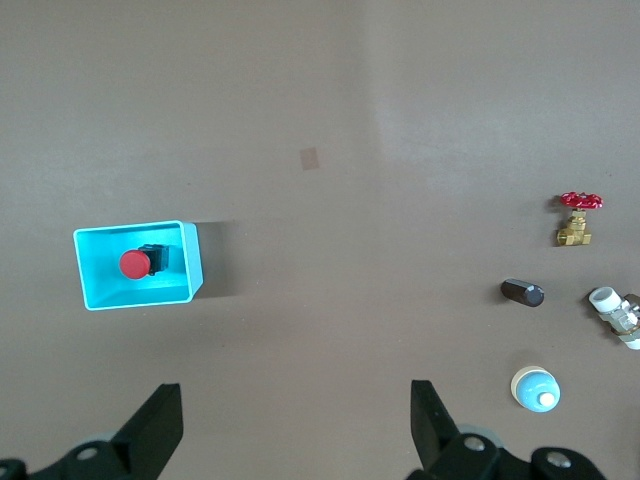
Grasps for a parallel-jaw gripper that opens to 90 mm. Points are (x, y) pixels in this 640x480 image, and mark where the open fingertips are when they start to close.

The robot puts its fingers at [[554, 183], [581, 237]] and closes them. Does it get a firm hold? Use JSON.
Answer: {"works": false, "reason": "finger_hits_object"}

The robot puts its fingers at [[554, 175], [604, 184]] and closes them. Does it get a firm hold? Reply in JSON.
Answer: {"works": false, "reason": "misses"}

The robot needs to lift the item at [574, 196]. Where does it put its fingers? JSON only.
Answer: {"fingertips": [[568, 250], [575, 187]]}

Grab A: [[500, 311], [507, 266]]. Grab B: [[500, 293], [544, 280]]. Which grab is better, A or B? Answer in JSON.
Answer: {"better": "B", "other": "slips"}

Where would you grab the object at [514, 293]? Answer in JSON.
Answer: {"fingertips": [[512, 307], [531, 275]]}

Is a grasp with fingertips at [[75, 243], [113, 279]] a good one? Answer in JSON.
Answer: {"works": true}

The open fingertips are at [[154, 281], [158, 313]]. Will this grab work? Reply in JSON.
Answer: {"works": true}

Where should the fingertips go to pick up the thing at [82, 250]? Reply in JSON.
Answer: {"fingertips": [[136, 287], [142, 310]]}

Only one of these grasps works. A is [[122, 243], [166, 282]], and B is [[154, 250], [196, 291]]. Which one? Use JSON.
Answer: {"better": "A", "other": "finger_hits_object"}

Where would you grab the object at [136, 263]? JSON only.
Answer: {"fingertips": [[135, 240], [153, 282]]}

